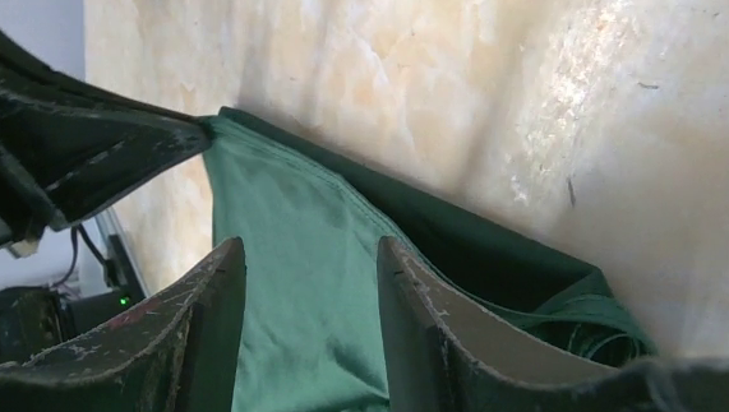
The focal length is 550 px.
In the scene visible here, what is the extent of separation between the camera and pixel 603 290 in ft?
0.468

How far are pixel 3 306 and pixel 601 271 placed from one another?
19.99 inches

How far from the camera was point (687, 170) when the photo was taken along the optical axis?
124 mm

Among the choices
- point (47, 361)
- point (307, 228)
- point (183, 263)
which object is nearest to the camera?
point (47, 361)

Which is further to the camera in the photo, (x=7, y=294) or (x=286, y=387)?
(x=7, y=294)

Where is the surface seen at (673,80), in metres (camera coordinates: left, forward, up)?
(-0.067, 0.122, 0.027)

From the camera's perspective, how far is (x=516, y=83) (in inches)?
6.06

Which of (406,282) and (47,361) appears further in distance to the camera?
(406,282)

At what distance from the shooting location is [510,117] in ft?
0.518

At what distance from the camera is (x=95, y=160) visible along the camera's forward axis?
0.253 metres

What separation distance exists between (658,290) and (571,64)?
0.189ft

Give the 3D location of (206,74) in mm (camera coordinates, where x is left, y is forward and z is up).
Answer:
(98, 330, 81)

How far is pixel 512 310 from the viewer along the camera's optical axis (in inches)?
6.23

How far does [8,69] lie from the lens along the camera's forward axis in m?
0.226

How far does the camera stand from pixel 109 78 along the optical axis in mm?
534

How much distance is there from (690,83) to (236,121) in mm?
213

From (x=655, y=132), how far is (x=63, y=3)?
26.79 inches

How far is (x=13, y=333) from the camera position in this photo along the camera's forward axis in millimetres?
467

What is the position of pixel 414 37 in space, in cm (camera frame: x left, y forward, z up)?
(-1.6, 18.2, 5.6)

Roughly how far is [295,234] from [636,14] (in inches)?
6.94

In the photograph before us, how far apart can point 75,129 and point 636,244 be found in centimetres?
22.9

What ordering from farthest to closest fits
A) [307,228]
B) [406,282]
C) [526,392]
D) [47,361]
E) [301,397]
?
[301,397] > [307,228] > [406,282] > [47,361] > [526,392]

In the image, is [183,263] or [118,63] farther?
[118,63]
